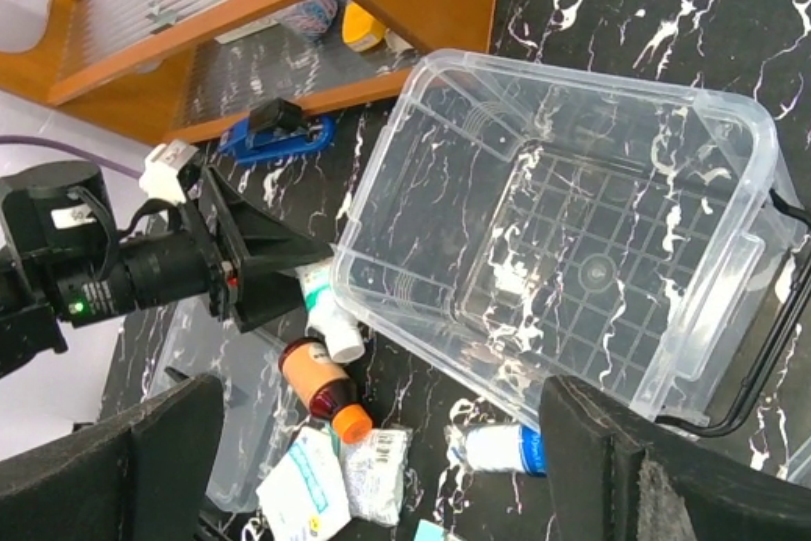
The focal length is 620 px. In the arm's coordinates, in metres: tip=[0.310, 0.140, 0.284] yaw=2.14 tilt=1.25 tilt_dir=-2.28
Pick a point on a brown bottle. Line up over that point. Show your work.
Brown bottle: at (316, 379)
Where the gripper would land: (699, 436)
Offset right in the image ≈ -0.275 m
Offset up in the image ≈ 0.057 m
Image right, in the arm's axes = (cos(yaw), sin(yaw)) = (cos(2.14), sin(2.14)) = (-0.539, 0.842)
Image up, in the arm's axes = (-sin(yaw), cos(yaw)) = (-0.842, -0.539)
Move = offset right × image right + offset up × image up = -0.275 × (-0.539, 0.842) + 0.057 × (-0.842, -0.539) = (0.100, -0.262) m
Target = tip + move = (0.310, 0.140) + (0.100, -0.262) = (0.410, -0.122) m
Length of the move = √(0.100² + (-0.262)²) = 0.280 m
Lined up before moving (within 0.02 m)? 0.280 ≥ 0.02, so no
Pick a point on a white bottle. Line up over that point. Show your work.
White bottle: at (344, 344)
Where the gripper would land: (699, 436)
Offset right in the image ≈ -0.254 m
Offset up in the image ≈ 0.084 m
Image right, in the arm's axes = (cos(yaw), sin(yaw)) = (cos(2.14), sin(2.14)) = (-0.539, 0.842)
Image up, in the arm's axes = (-sin(yaw), cos(yaw)) = (-0.842, -0.539)
Move = offset right × image right + offset up × image up = -0.254 × (-0.539, 0.842) + 0.084 × (-0.842, -0.539) = (0.066, -0.259) m
Target = tip + move = (0.310, 0.140) + (0.066, -0.259) = (0.376, -0.119) m
Length of the move = √(0.066² + (-0.259)²) = 0.267 m
Lined up before moving (within 0.02 m)? 0.267 ≥ 0.02, so no
